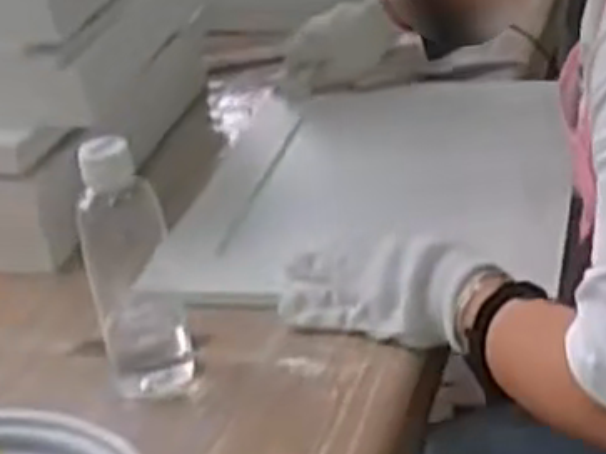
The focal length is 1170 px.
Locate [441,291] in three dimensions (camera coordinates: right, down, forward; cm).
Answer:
(9.9, 4.6, 83.8)

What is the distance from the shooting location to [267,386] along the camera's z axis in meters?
0.843

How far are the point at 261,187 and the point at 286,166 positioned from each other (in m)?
0.044

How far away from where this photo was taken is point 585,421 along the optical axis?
69.8 centimetres

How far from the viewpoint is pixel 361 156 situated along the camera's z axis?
112.6 cm

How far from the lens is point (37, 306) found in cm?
101.5

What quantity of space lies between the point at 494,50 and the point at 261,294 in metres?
0.510

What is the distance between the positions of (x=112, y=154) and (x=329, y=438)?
231mm

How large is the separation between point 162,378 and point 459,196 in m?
0.321

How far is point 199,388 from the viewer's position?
0.862 meters

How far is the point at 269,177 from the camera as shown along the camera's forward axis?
1104mm

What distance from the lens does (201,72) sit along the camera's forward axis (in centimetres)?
131.4

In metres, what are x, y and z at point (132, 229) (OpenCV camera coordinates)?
(-0.114, 0.001, 0.825)

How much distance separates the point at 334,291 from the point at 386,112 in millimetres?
337

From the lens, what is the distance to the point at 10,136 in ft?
3.229

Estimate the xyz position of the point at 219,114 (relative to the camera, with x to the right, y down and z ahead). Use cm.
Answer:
(-9.2, -12.8, 133.8)

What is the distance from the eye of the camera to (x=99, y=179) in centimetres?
78.9
